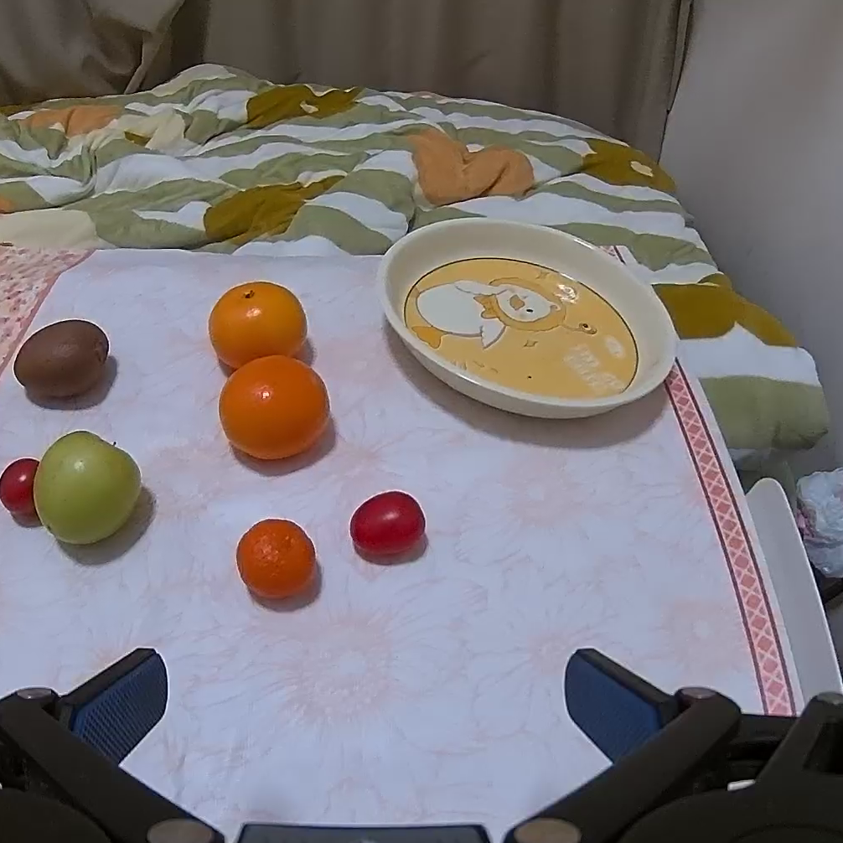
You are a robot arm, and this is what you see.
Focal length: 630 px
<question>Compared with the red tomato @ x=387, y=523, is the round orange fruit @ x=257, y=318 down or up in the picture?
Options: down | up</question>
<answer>up</answer>
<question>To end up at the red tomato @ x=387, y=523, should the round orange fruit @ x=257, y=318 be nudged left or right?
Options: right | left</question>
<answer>right</answer>
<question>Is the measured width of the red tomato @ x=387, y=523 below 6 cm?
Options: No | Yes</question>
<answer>Yes</answer>
